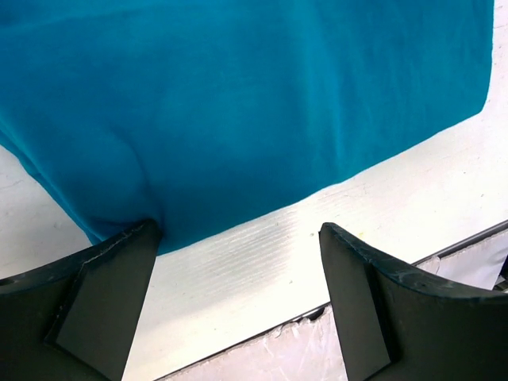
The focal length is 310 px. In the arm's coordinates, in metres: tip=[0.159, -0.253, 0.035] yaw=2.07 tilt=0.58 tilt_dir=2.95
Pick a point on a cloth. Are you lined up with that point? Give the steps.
Cloth: at (196, 115)
Where the gripper would land: (230, 219)
Gap right in the picture ≈ -0.013 m
Gap up in the picture ≈ 0.053 m
Picture right, in the arm's axes = (cos(yaw), sin(yaw)) = (cos(2.07), sin(2.07)) = (-0.479, 0.878)
Picture up, in the arm's axes = (-sin(yaw), cos(yaw)) = (-0.878, -0.479)
Move = gap right × picture right + gap up × picture up = -0.013 × (-0.479, 0.878) + 0.053 × (-0.878, -0.479) = (-0.040, -0.037) m
Target = tip + move = (0.159, -0.253) + (-0.040, -0.037) = (0.119, -0.290) m
Distance to move = √((-0.040)² + (-0.037)²) = 0.054 m
Lined up (within 0.02 m)? 0.054 ≥ 0.02, so no
